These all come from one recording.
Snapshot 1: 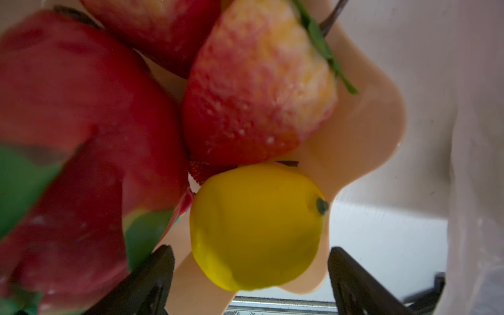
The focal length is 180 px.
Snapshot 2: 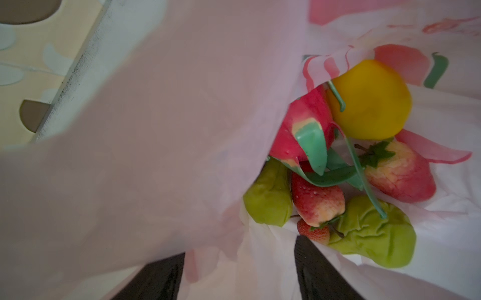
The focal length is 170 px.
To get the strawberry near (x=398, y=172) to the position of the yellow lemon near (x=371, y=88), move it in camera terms 0.031 m to the left, 0.079 m up and 0.005 m back.
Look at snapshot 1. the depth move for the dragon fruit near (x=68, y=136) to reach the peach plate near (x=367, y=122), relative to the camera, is farther
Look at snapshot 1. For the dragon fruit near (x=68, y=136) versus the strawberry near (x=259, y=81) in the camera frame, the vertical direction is down.
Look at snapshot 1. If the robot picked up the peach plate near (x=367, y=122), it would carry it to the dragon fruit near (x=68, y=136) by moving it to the left in the frame.
